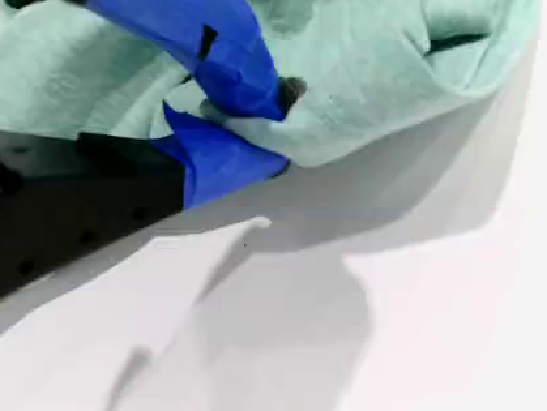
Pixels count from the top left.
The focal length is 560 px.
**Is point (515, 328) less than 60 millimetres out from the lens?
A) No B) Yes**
A

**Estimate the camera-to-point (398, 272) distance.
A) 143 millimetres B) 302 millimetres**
A

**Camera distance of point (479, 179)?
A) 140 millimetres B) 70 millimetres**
A

